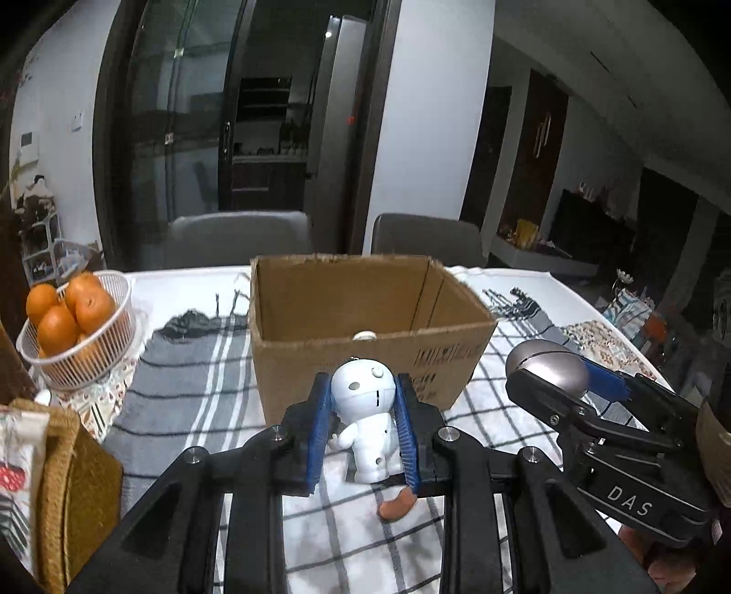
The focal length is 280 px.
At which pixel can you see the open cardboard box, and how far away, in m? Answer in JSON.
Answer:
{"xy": [365, 352], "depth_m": 0.221}

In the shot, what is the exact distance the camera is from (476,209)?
2.892 metres

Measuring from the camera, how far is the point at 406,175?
137.3 cm

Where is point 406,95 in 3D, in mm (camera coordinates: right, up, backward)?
(224, 1085, -1102)

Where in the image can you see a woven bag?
(68,493)

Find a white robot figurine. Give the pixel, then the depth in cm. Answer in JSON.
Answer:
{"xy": [365, 425], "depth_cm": 10.0}

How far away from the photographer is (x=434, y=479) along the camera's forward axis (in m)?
0.063

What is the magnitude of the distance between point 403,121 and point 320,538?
155.6 cm

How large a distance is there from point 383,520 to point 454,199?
65.05 inches

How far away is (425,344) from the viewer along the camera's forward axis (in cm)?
23.7

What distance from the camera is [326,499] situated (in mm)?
230

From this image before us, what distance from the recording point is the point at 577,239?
261.1 cm

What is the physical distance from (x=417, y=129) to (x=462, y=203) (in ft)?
1.757

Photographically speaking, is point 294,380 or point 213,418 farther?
point 213,418

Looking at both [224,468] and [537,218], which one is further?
[537,218]

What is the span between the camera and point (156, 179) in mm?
1084

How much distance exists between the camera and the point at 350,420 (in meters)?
0.103

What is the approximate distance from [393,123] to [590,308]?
1.212 m

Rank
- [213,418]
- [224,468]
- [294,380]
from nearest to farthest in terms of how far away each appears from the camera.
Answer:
[224,468], [294,380], [213,418]

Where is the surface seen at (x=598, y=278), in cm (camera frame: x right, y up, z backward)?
(328.3, 44.8, -285.3)
